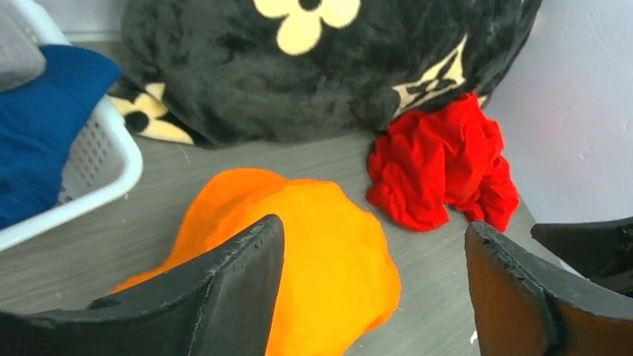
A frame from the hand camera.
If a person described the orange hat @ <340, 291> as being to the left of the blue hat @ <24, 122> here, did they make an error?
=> Yes.
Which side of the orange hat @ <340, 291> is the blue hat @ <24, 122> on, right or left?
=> Left.
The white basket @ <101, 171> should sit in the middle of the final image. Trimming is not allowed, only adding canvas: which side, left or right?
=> Left.
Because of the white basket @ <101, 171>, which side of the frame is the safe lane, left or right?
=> Right.
